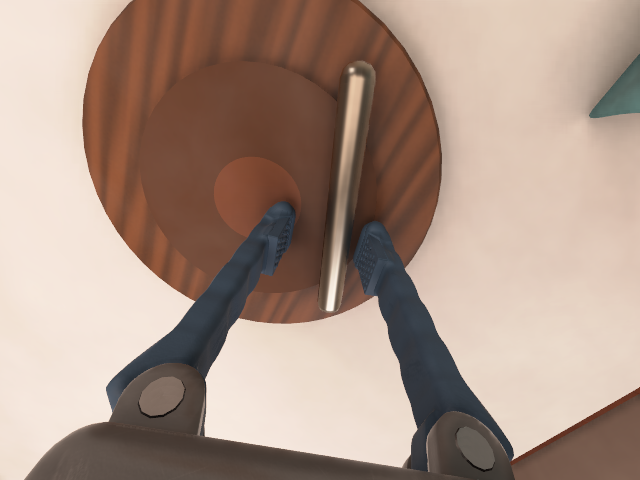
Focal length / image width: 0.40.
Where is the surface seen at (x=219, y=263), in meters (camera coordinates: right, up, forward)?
(-0.073, -0.017, 0.197)

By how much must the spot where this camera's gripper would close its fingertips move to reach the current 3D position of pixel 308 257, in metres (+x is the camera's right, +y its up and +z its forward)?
(-0.012, -0.016, 0.013)

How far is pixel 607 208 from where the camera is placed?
0.18 metres

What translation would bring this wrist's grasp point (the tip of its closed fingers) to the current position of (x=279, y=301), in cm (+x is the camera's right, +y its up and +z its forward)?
(-3.7, -5.3, 4.2)

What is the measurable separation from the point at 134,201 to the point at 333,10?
167 millimetres

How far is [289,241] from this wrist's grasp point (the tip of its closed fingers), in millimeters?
24

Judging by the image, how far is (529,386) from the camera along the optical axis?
0.28 metres

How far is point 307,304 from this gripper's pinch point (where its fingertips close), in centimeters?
7.1

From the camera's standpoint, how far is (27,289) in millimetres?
257

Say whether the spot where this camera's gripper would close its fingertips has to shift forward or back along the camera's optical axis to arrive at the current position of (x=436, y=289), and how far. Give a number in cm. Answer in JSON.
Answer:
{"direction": "forward", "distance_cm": 4.8}

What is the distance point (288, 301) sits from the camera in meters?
0.22

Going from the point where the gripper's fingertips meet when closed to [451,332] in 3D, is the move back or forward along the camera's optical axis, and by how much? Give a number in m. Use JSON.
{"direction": "forward", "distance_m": 0.070}

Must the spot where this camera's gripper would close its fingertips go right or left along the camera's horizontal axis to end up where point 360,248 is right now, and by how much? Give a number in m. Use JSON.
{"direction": "right", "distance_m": 0.022}

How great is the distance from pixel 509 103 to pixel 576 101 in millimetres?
37

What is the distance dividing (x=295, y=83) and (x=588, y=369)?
1.171ft

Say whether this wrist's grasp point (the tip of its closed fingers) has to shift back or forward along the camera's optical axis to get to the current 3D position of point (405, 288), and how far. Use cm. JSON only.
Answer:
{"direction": "back", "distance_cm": 5.2}

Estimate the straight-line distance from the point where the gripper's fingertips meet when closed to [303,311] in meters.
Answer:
0.08

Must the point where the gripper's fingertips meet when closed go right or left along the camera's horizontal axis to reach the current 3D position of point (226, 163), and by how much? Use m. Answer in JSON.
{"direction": "left", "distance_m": 0.060}

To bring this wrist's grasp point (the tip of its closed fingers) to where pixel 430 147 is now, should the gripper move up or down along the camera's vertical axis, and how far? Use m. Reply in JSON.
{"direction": "up", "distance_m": 0.050}

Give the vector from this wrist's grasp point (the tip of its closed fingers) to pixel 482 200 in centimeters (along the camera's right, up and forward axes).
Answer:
(10.8, 2.4, 0.9)
